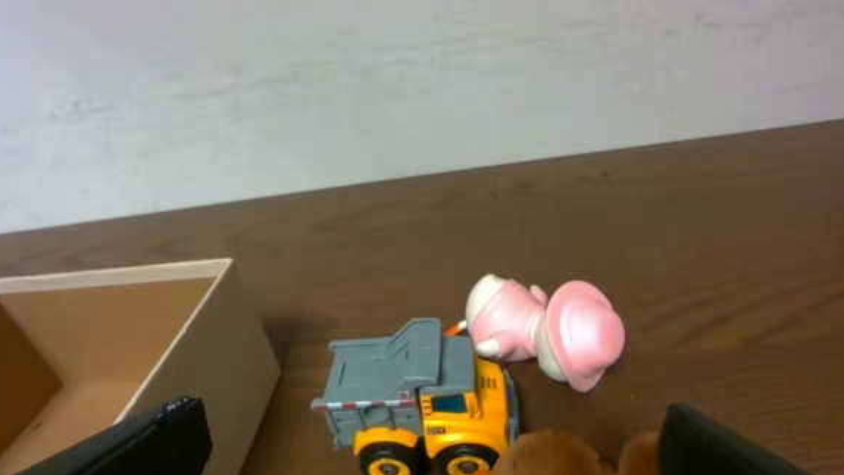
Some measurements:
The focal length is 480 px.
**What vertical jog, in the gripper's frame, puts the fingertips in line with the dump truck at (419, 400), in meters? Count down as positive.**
+0.085

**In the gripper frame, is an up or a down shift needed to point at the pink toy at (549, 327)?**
down

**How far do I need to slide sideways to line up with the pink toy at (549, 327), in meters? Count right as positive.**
+0.070

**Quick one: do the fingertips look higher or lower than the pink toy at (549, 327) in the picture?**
lower

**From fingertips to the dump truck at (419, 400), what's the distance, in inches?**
5.5

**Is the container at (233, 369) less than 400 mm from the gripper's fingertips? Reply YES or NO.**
YES

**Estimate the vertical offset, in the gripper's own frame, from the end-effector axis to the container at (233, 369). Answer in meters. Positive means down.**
+0.102

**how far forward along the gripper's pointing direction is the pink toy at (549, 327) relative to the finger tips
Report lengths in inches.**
6.5

